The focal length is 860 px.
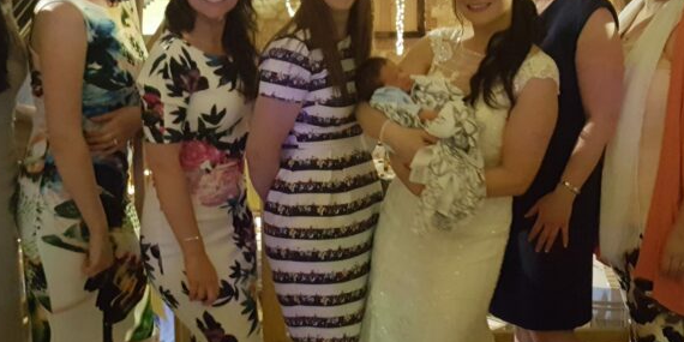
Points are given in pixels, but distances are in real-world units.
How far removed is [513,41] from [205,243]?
0.73 m

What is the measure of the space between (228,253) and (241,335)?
176 millimetres

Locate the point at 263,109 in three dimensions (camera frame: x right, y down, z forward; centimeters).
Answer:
(-15, -12, 166)

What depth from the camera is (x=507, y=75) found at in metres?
1.65

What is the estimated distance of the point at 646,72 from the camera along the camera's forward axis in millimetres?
1751

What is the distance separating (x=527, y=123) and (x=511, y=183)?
0.40ft

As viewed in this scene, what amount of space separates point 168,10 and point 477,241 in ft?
2.51

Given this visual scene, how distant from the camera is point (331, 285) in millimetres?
1752

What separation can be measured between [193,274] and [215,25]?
19.5 inches

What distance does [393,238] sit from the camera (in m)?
1.76

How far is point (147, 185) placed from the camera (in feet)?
6.90

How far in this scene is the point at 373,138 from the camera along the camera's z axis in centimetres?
170

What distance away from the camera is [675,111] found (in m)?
1.72

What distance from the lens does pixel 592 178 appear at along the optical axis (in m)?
1.79

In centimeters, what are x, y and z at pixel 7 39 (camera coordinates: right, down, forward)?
(-69, -28, 182)

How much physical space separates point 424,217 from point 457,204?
97 millimetres

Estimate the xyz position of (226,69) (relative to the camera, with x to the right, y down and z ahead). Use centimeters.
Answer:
(-23, -20, 171)

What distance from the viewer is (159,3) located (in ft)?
33.0
